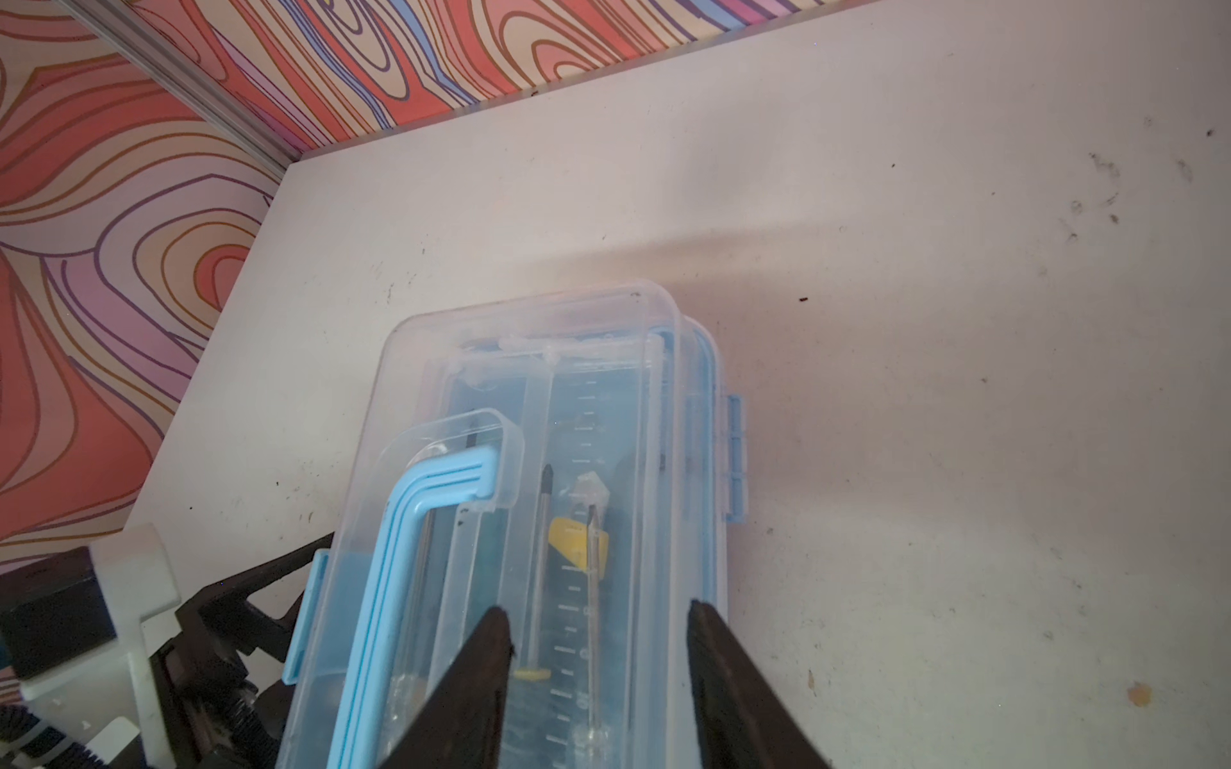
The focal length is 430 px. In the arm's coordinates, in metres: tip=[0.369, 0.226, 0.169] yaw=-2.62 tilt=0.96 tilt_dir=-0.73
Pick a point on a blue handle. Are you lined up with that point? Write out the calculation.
Blue handle: pixel (451, 479)
Going straight down, the gripper lands at: (707, 605)
Gap right in the image ≈ -0.069 m
Gap up in the image ≈ 0.043 m
Image right, in the arm's axes = (cos(yaw), sin(yaw)) = (cos(-2.62), sin(-2.62)) = (-0.867, -0.498)
Image up, in the arm's axes = (-sin(yaw), cos(yaw)) = (0.498, -0.867)
Move = gap right * image right + gap up * image up = -0.069 * (-0.867, -0.498) + 0.043 * (0.498, -0.867) = (0.081, -0.003) m
Goal = tip + move = (0.369, 0.226) + (0.081, -0.003) = (0.450, 0.223) m
Distance to move = sqrt(0.081^2 + (-0.003)^2) = 0.081 m
Lined up (within 0.02 m)? 0.081 >= 0.02, so no
